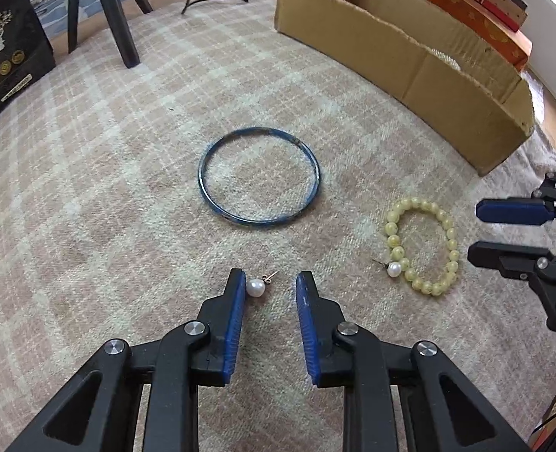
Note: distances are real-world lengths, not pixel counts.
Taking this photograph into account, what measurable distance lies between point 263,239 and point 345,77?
0.157 meters

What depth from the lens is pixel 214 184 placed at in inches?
5.74

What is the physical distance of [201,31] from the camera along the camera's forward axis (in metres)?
0.208

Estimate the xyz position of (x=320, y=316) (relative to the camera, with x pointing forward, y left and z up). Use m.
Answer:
(0.089, -0.015, -0.032)

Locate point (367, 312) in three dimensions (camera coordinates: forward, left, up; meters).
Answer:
(0.129, -0.047, -0.046)

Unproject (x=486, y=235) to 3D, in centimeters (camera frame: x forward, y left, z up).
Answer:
(15.6, -15.9, -1.0)

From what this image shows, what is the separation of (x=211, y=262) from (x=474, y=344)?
0.175 metres

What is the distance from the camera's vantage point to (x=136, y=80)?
6.86 inches

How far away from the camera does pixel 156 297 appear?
120 mm

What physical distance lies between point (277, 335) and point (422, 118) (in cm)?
19.9

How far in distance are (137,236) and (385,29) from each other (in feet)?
0.709

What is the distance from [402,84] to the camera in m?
0.175

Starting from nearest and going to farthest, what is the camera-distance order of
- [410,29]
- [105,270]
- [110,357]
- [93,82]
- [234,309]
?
[110,357], [234,309], [105,270], [93,82], [410,29]

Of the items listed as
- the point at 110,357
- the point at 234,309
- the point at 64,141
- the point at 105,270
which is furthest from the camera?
the point at 64,141

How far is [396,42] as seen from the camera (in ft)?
0.483

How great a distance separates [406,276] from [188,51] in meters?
0.247

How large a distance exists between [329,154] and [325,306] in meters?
0.102

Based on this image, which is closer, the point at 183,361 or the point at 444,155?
the point at 183,361

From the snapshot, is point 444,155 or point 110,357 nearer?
point 110,357

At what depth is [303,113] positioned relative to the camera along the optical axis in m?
0.173

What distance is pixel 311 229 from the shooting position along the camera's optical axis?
142 mm

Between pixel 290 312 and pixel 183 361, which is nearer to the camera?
pixel 183 361

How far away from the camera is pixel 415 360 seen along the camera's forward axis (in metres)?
0.065
